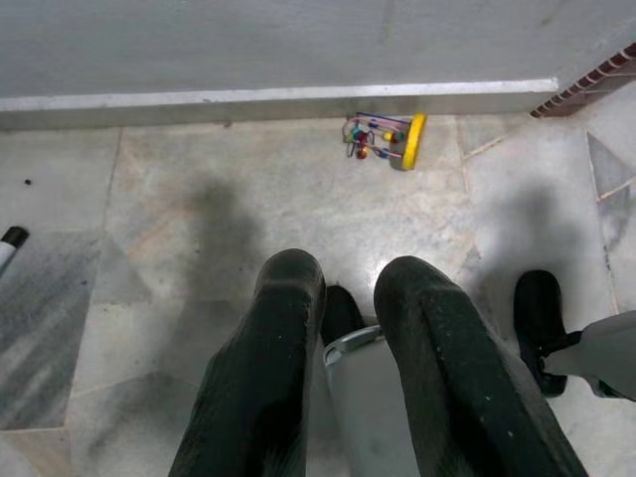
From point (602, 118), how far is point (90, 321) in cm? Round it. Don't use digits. Ninety centimetres.
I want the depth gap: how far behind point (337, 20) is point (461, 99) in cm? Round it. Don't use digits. Nineteen centimetres.
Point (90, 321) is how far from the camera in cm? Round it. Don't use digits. Sixty-six centimetres.
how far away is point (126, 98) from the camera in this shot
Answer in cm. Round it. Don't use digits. Fifty-nine centimetres.
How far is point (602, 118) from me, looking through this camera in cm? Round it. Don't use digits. Sixty-six centimetres.
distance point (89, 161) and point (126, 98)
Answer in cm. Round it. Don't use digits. Fifteen centimetres.
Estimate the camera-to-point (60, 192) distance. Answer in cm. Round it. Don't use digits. Sixty-seven centimetres.
